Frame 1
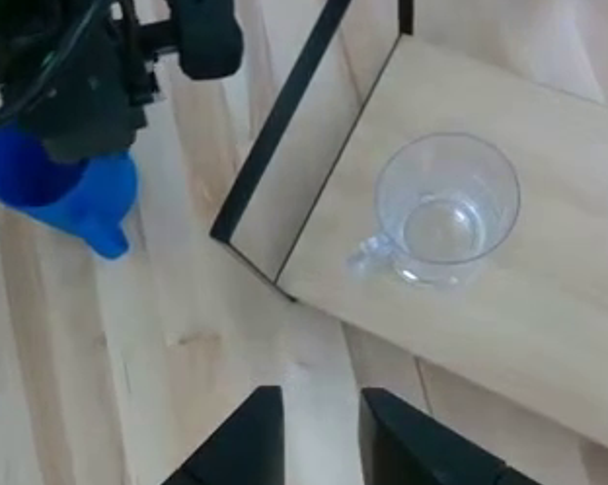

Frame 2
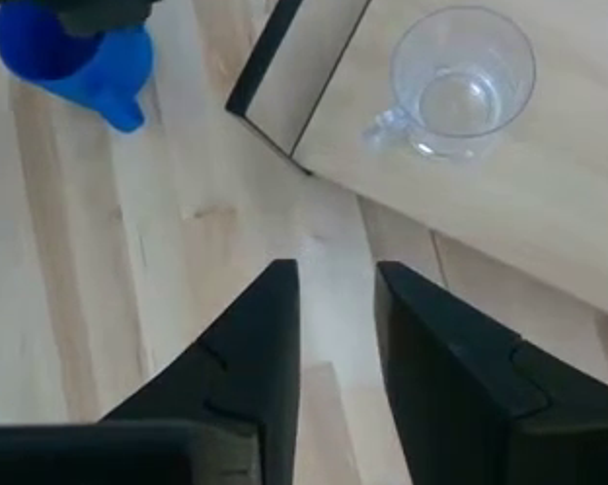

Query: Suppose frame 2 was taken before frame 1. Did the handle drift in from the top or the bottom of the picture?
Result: The top
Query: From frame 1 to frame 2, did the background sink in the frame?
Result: No
